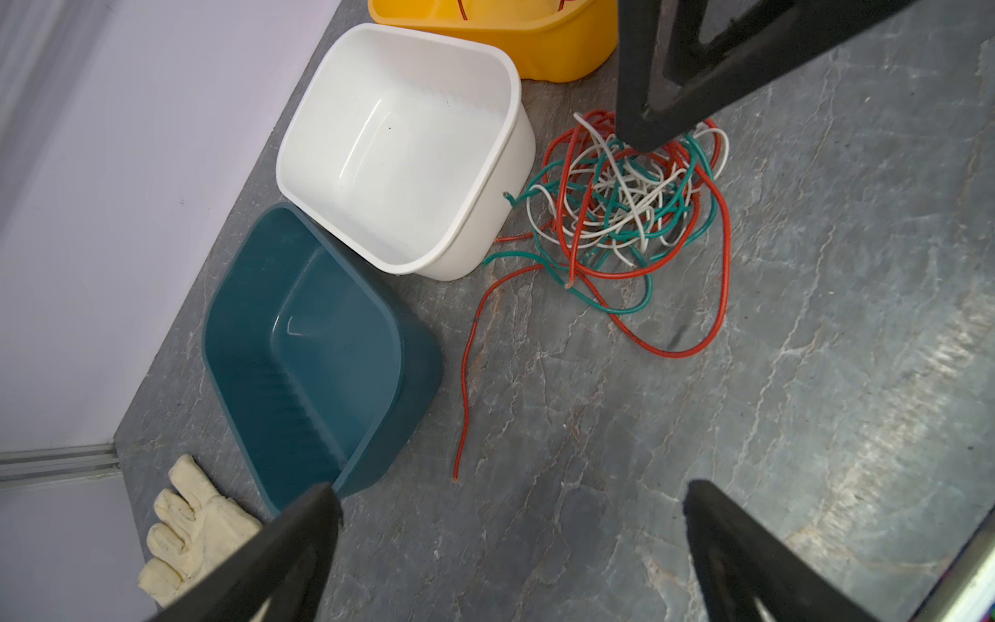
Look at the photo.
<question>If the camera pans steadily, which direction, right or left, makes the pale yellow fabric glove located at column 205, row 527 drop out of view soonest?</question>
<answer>right</answer>
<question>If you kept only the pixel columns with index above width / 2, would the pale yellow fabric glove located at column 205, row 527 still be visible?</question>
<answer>no</answer>
